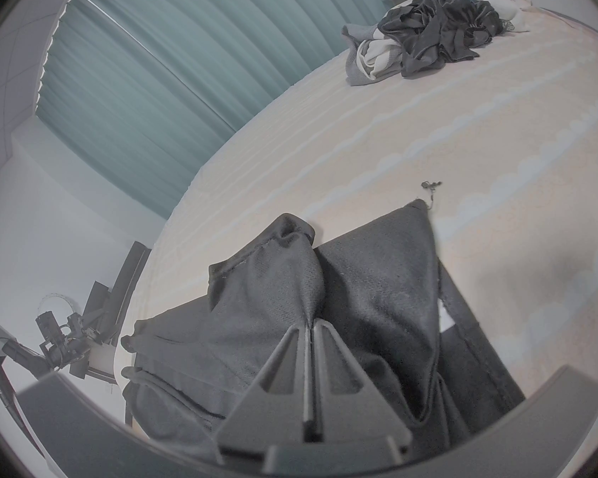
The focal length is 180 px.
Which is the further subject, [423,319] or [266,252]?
[266,252]

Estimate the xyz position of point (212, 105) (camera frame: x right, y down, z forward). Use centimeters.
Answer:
(-71.0, -106.6, 118.9)

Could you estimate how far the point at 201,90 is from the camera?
1.083 metres

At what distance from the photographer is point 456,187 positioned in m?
0.095

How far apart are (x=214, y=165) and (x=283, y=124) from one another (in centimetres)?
57.4

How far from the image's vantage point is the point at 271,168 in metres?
0.300

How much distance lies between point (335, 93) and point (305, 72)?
3.745 feet

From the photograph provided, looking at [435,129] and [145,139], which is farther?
[145,139]

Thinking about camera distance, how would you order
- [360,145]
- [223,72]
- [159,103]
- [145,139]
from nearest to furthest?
[360,145] < [223,72] < [159,103] < [145,139]

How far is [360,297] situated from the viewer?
0.099m

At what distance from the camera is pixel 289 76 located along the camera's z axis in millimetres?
1059

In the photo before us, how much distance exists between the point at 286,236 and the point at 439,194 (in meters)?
0.121

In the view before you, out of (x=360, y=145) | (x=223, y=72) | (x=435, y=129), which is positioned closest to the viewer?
(x=435, y=129)

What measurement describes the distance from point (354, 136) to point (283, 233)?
0.477 ft

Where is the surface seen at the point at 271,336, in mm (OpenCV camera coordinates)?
(-19, 68, 120)

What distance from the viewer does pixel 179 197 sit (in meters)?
1.975

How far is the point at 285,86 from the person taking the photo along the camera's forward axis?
111.9 cm

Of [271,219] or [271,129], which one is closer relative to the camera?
[271,219]

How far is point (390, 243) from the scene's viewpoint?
0.101 m

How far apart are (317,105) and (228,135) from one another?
1406 millimetres

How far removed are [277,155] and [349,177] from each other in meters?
0.202

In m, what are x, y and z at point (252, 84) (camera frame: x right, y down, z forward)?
(-0.364, -1.147, 1.090)

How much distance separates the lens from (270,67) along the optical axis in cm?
100.0
